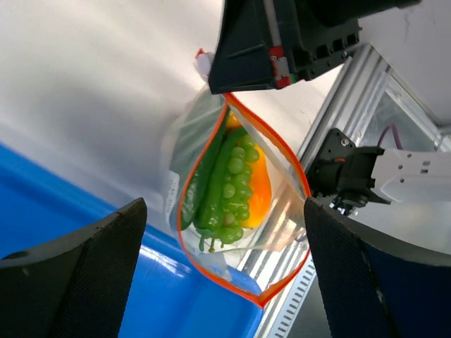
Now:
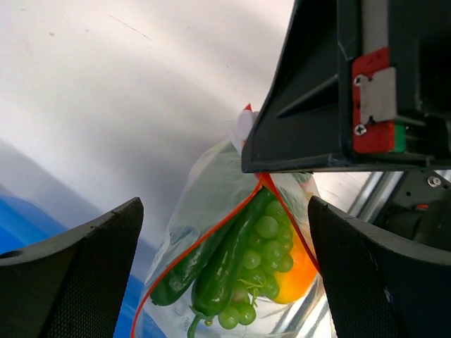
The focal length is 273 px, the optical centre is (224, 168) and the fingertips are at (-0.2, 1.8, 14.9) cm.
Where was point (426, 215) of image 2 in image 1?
[344, 165]
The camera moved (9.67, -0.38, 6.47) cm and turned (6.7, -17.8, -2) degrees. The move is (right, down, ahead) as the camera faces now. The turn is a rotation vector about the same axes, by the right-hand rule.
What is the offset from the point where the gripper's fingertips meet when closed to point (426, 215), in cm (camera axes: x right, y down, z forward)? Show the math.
Same point in image 1: (344, 165)
Lens distortion: too large to triangulate
Depth: about 29.1 cm
Right of the camera: about 22.1 cm
Down from the camera: about 5.2 cm
From the fingertips = (right, down, depth) - fingertips = (22.1, 5.2, 29.1) - (-0.2, 1.8, 14.9) = (22.3, 3.4, 14.2) cm
Between the fingers? no
